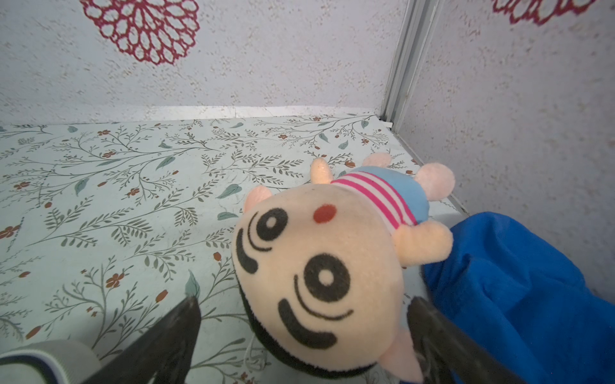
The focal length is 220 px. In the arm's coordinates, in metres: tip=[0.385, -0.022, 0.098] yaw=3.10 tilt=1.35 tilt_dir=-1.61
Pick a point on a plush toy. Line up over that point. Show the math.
Plush toy: at (299, 259)
Spot straight below the gripper: (305, 320)
Error right in the picture ≈ -0.004 m
Error up in the picture ≈ 0.024 m
Picture right, in the arm's axes = (cos(yaw), sin(yaw)) = (cos(3.10), sin(3.10)) = (-0.999, 0.042)
Picture up, in the arm's axes = (-sin(yaw), cos(yaw)) = (-0.042, -0.999)
Move = error right · picture right + error up · picture up = -0.004 · (-0.999, 0.042) + 0.024 · (-0.042, -0.999) = (0.003, -0.024) m
Target = tip + move = (0.385, -0.022) + (0.003, -0.024) = (0.388, -0.046) m
Length of the move = √(0.003² + (-0.024)²) = 0.024 m
Lined up to begin with (within 0.02 m)? 0.024 ≥ 0.02, so no
